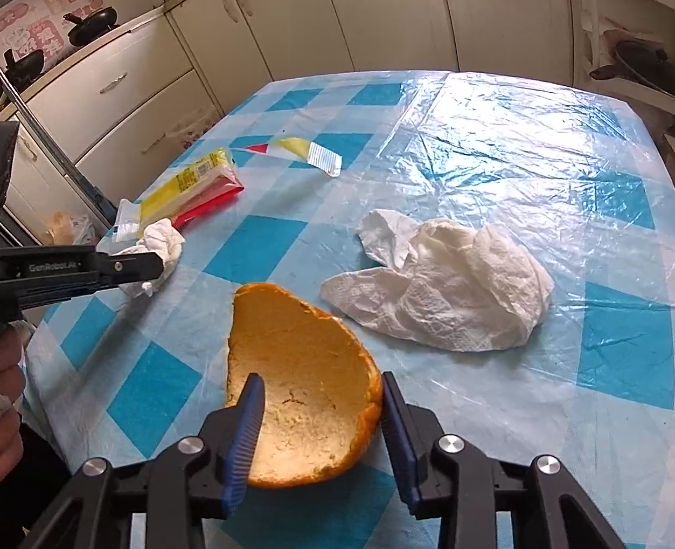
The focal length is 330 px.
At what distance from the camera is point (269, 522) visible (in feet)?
0.326

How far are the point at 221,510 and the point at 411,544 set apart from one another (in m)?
0.070

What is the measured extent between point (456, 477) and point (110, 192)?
1.356 m

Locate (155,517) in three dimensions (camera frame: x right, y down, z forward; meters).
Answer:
(-0.036, 0.048, 0.045)

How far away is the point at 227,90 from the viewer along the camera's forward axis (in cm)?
126.4

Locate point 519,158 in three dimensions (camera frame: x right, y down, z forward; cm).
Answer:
(12.6, -8.3, 19.6)

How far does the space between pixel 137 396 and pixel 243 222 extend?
13.7 cm

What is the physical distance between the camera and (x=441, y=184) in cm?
19.8

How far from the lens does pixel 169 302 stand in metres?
0.196

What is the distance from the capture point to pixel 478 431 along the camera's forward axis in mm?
104

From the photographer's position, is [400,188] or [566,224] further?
[400,188]

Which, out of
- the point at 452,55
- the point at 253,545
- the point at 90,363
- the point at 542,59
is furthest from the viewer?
the point at 452,55

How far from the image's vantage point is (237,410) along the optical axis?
92mm

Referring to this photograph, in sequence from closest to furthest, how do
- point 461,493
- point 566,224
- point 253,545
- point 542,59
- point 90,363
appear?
point 461,493 < point 253,545 < point 566,224 < point 90,363 < point 542,59

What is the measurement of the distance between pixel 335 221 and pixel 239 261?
0.212 feet

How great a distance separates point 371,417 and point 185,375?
109 millimetres

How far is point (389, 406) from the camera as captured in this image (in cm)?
9.6

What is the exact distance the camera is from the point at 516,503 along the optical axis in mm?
60

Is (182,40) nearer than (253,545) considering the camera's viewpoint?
No

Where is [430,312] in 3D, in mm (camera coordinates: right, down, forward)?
(39, 15, 134)

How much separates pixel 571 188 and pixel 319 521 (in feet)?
0.735

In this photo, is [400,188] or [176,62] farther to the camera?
[176,62]

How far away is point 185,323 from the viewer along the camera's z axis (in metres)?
0.181
